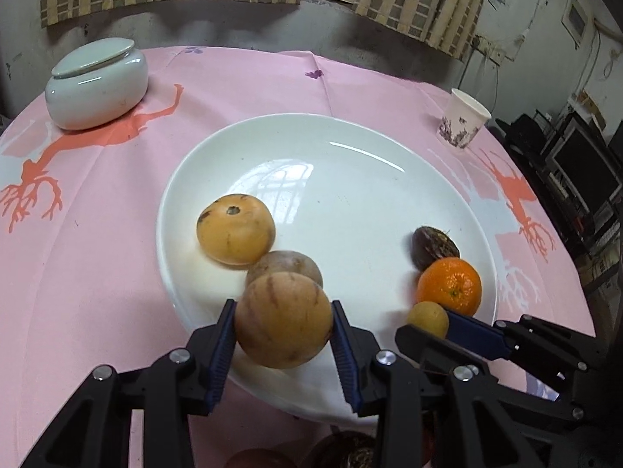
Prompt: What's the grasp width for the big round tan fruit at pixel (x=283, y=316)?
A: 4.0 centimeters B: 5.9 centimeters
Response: A: 4.0 centimeters

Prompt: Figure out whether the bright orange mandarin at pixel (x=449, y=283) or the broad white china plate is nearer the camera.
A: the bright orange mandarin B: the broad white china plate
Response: A: the bright orange mandarin

